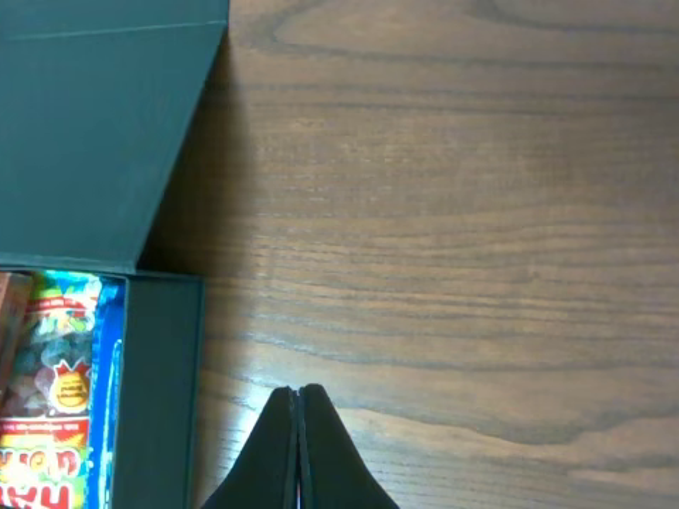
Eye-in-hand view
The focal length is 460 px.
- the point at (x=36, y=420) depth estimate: 26 cm.
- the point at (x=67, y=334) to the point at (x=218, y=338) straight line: 9 cm.
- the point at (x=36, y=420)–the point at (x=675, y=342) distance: 36 cm.
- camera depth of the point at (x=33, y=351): 27 cm.
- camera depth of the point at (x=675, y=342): 25 cm.
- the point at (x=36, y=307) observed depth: 27 cm.
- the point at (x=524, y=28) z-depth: 27 cm.
